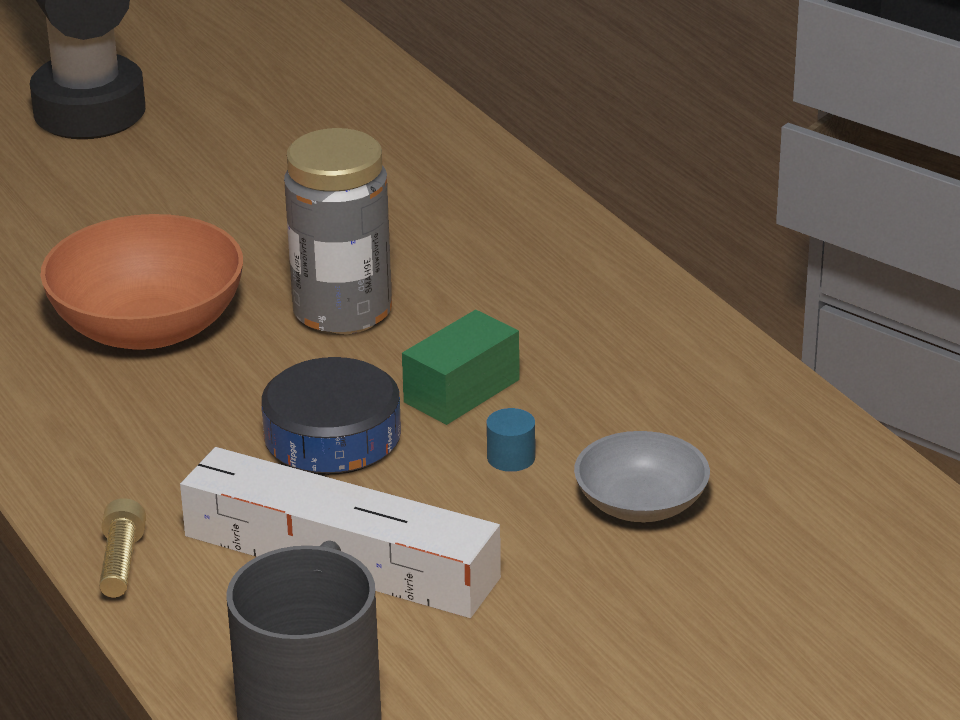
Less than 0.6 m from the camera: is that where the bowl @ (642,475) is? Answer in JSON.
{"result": false}
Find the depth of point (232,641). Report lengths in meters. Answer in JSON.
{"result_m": 1.3}
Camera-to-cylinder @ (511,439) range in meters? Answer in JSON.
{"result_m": 1.5}
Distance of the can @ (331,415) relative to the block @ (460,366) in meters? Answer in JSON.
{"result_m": 0.1}
